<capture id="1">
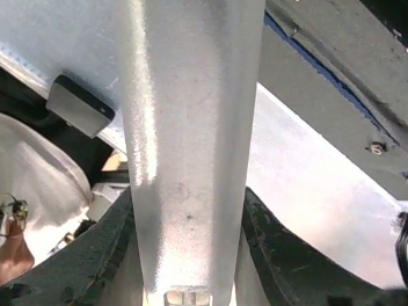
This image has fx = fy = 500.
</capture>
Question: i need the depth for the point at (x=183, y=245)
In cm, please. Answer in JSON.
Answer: {"value_cm": 11.8}

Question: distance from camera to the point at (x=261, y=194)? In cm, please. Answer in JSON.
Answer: {"value_cm": 57.6}

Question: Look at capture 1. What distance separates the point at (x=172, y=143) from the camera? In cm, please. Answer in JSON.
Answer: {"value_cm": 9.8}

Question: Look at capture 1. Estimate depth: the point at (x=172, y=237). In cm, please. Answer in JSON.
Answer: {"value_cm": 11.7}

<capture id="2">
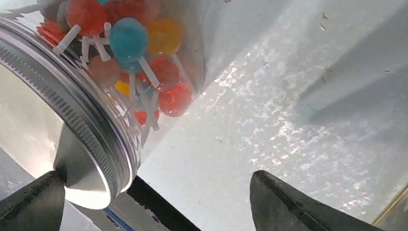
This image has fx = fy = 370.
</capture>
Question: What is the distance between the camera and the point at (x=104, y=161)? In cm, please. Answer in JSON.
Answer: {"value_cm": 11.2}

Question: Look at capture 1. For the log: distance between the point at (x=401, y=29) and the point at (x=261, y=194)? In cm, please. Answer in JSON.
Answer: {"value_cm": 35.3}

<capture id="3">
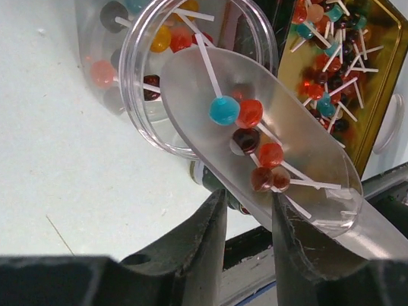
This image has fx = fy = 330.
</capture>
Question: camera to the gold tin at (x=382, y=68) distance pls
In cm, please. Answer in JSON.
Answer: {"value_cm": 29.5}

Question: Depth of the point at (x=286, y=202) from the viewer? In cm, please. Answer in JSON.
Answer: {"value_cm": 12.1}

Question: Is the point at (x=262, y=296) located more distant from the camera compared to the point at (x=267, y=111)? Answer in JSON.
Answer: {"value": true}

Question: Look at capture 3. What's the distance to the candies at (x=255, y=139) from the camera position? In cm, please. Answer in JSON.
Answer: {"value_cm": 15.5}

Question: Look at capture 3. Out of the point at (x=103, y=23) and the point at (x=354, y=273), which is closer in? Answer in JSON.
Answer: {"value": "point at (x=354, y=273)"}

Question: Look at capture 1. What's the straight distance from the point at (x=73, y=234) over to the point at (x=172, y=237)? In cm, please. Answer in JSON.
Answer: {"value_cm": 96.1}

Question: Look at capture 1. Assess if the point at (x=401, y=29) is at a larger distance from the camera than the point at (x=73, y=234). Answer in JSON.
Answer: {"value": false}

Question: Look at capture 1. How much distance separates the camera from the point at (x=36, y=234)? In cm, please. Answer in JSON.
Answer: {"value_cm": 99.4}

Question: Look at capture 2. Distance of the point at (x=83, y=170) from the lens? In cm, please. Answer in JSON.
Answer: {"value_cm": 11.9}

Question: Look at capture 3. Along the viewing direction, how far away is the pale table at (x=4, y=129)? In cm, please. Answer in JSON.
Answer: {"value_cm": 17.2}

